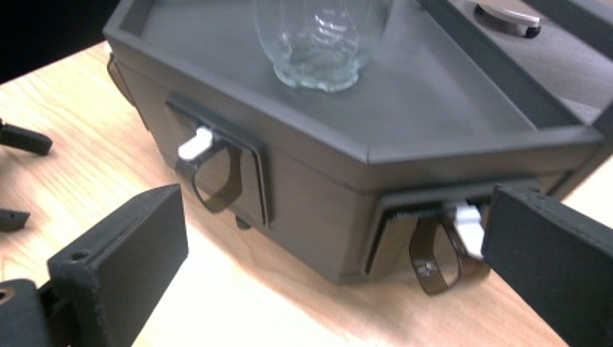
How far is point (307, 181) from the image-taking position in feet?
0.542

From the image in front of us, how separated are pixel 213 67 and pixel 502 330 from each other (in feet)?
0.896

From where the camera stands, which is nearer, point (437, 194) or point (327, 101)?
point (437, 194)

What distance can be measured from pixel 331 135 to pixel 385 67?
10.0cm

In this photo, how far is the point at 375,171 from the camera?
0.136m

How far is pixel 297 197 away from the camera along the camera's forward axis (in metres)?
0.182

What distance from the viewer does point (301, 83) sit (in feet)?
0.630

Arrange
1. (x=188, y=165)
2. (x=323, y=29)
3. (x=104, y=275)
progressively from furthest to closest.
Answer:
1. (x=188, y=165)
2. (x=323, y=29)
3. (x=104, y=275)

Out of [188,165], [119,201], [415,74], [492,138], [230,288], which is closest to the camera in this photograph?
[492,138]

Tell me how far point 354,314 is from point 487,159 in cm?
14.8

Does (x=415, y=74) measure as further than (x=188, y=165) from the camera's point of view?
Yes

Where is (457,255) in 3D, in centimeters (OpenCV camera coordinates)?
(7.2, 3.9, 14.8)

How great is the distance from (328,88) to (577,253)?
15.1cm

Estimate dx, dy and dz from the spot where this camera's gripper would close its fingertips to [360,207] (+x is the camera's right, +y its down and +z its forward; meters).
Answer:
(0.018, 0.010, 0.041)

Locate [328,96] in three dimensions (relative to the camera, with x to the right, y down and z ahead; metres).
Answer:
(0.014, -0.047, 0.192)

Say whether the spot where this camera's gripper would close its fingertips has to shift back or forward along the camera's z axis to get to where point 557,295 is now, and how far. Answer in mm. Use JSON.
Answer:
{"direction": "back", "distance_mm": 43}

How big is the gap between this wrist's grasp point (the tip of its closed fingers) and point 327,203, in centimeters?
5.5

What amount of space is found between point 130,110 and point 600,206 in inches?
19.88

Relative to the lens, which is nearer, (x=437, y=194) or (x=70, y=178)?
(x=437, y=194)

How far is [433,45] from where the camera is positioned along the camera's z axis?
9.13 inches

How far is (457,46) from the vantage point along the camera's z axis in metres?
0.231

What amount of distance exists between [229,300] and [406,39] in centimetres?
23.9

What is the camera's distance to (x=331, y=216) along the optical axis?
17.2cm

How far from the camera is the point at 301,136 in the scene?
0.477 ft

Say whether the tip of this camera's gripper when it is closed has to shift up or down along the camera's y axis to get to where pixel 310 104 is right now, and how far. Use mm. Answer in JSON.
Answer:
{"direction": "up", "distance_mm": 47}

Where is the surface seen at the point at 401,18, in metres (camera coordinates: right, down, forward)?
(0.080, -0.130, 0.262)

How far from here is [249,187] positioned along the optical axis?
0.203m
